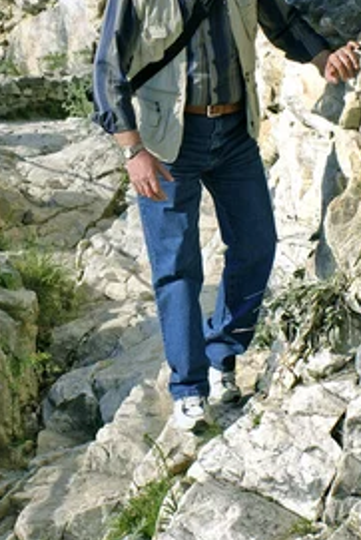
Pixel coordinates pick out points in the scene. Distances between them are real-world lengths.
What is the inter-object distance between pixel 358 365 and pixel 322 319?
39cm

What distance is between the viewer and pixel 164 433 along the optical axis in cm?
504

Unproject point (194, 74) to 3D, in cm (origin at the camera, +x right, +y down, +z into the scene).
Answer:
(6, -78, 445)

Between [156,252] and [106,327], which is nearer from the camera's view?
[156,252]

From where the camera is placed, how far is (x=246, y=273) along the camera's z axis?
480 centimetres

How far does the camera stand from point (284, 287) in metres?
5.14

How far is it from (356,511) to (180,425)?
1.32 meters

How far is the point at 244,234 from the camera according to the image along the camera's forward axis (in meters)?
4.77

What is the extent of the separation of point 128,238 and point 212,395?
5.04 meters

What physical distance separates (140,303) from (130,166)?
13.5 feet

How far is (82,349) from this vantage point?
798 cm

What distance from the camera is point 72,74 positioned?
16834mm

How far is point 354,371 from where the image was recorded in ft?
14.3

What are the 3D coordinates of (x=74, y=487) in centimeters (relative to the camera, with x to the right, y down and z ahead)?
(-53, 108, 569)

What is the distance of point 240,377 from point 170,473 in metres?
0.61

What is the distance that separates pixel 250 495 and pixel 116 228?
6.30 metres

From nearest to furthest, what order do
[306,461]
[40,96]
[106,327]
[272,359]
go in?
[306,461], [272,359], [106,327], [40,96]

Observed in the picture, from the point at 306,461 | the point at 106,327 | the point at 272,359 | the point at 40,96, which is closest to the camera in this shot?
the point at 306,461

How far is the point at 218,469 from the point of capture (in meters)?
4.38

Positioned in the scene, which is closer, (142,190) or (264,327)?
(142,190)

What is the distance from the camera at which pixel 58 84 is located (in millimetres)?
16207

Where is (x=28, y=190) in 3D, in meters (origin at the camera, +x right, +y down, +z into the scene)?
(-1.55, -0.81, 11.37)

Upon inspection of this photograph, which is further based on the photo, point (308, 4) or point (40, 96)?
point (40, 96)
